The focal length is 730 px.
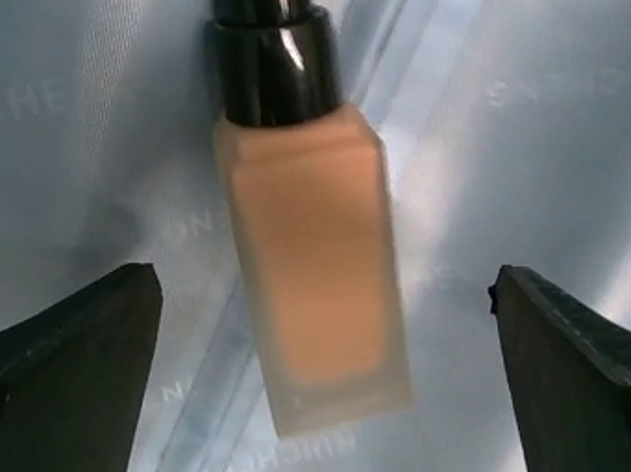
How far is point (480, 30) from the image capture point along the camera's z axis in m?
0.161

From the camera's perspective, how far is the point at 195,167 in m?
0.152

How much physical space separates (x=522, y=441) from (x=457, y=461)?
7.4 centimetres

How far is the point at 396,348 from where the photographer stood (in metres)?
0.165

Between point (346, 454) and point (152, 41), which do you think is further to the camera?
point (346, 454)

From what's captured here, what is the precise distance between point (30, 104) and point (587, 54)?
121 millimetres

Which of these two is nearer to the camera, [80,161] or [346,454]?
[80,161]

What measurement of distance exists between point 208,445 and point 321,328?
57mm

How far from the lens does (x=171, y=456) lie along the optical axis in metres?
0.189

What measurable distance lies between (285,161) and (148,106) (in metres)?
0.031

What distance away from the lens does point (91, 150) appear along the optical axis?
14.7cm

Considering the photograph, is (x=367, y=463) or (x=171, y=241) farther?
(x=367, y=463)

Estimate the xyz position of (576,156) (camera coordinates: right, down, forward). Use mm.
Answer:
(63, -19, 170)

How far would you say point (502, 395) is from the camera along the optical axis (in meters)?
0.192

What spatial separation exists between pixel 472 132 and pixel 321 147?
1.91 inches

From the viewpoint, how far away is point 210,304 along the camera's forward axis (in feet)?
0.554

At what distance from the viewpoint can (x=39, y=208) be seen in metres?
0.151

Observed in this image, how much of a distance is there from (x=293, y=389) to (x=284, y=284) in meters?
0.027

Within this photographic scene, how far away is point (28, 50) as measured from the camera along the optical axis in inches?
5.43

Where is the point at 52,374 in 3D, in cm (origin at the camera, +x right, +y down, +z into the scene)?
(-3.6, 1.9, 10.2)

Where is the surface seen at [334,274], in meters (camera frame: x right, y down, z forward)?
(0.004, 0.008, 0.151)
